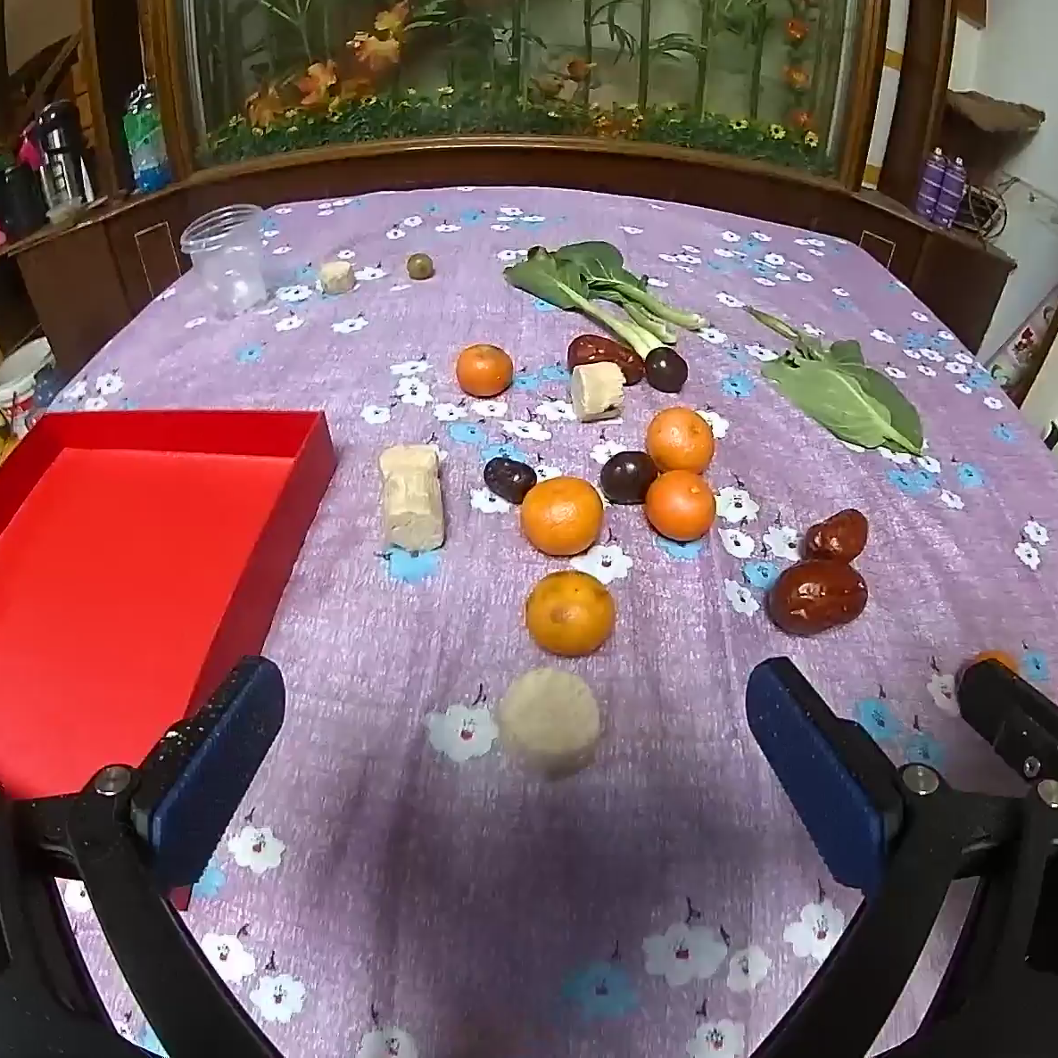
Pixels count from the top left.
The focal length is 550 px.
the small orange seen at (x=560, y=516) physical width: 35 mm
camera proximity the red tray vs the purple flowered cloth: The purple flowered cloth
